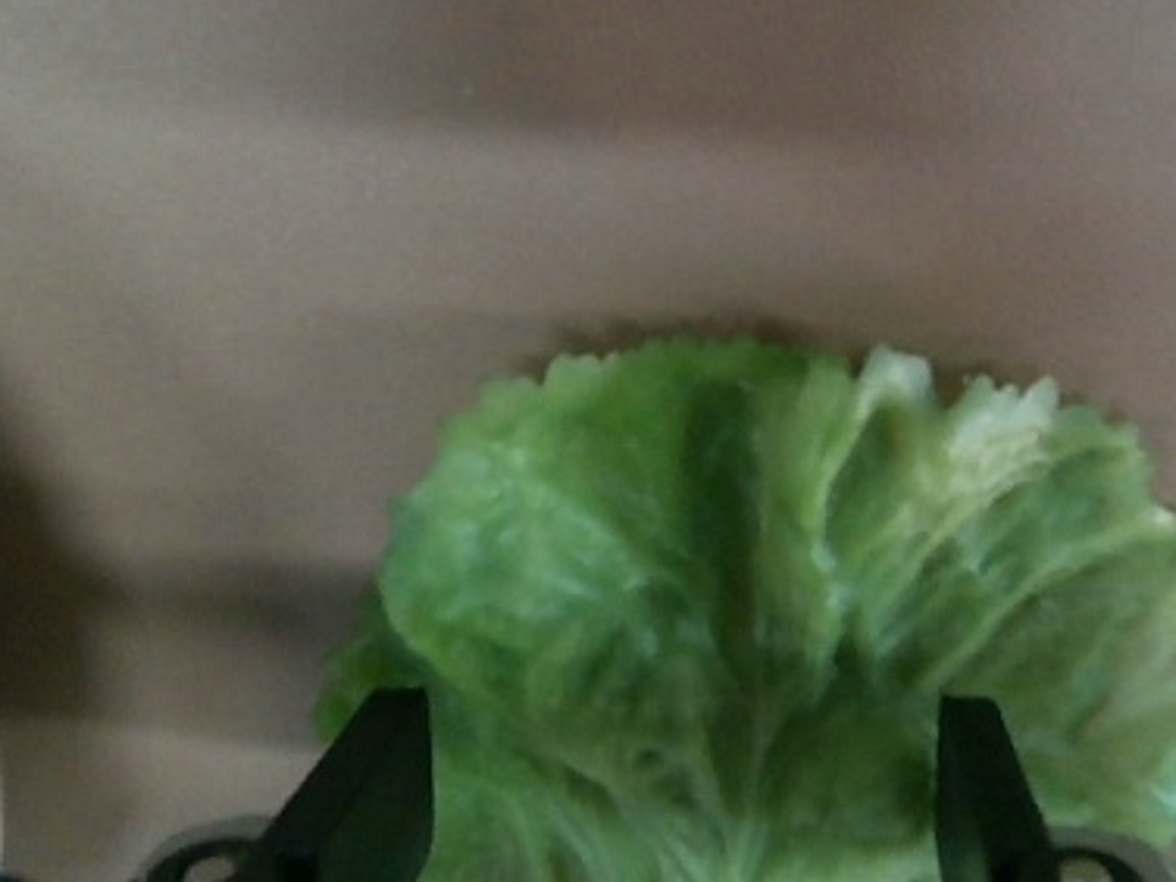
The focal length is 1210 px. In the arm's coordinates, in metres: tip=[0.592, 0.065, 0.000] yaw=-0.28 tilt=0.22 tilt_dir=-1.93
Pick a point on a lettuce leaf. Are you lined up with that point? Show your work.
Lettuce leaf: pixel (792, 680)
Spot straight below the gripper: (691, 752)
Error right in the image ~ 0.014 m
Error up in the image ~ 0.017 m
Image right, in the arm's axes = (cos(yaw), sin(yaw)) = (cos(-0.28), sin(-0.28)) = (0.961, -0.276)
Image up, in the arm's axes = (-sin(yaw), cos(yaw)) = (0.276, 0.961)
Move = error right * image right + error up * image up = 0.014 * (0.961, -0.276) + 0.017 * (0.276, 0.961) = (0.018, 0.012) m
Goal = tip + move = (0.592, 0.065) + (0.018, 0.012) = (0.610, 0.077) m
Length of the move = sqrt(0.018**2 + 0.012**2) = 0.022 m
Lined up (within 0.02 m)? 0.022 >= 0.02, so no
